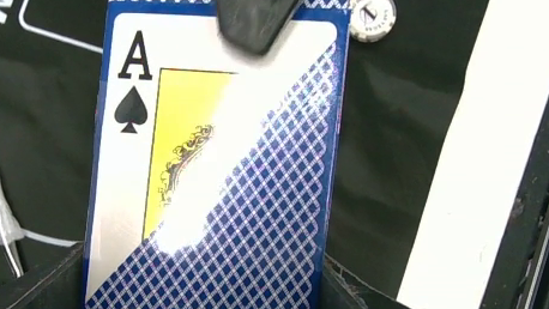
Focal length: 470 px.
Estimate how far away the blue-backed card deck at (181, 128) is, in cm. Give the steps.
Actual size ≈ 6.7 cm
Edge pixels: (96, 120), (335, 145)
Size in pixels = √((335 − 96)² + (145 − 120)²) = 240 px
Depth = focal length × actual size / size in pixels = 470 × 6.7 / 240 = 13.1 cm
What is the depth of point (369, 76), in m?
0.353
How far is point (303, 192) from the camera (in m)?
0.126
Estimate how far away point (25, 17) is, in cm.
37.0
